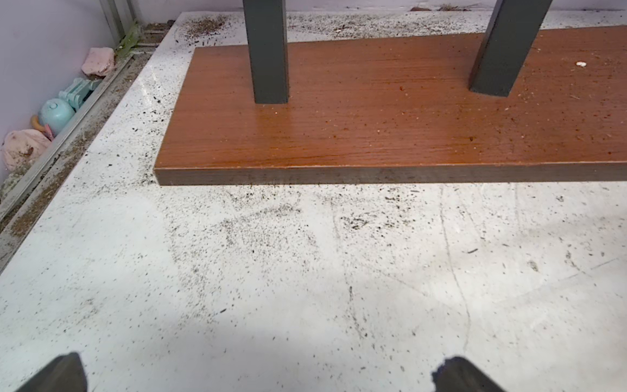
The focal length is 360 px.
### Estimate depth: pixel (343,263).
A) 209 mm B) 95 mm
A)

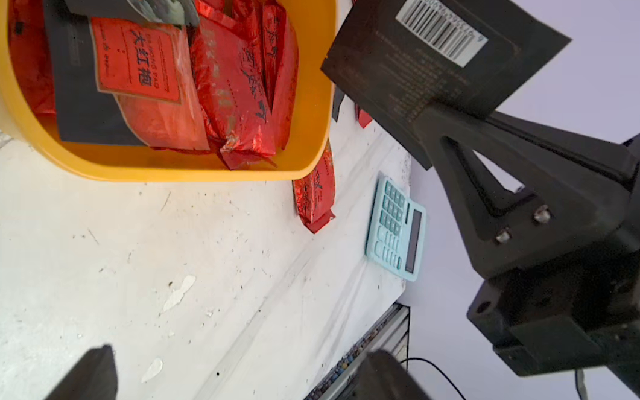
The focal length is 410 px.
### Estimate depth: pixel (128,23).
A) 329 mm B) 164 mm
B)

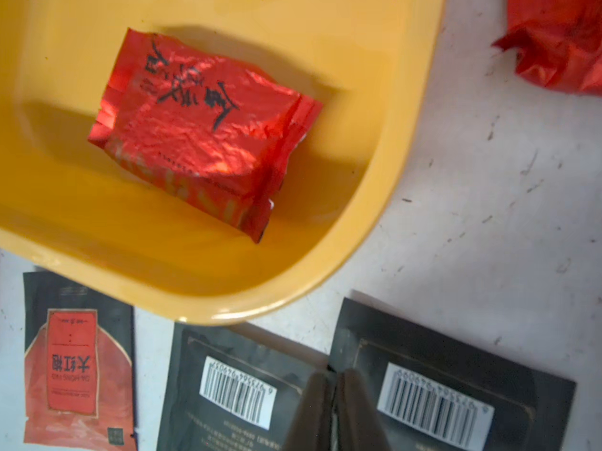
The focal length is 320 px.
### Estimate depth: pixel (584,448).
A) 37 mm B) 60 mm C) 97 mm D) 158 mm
C)

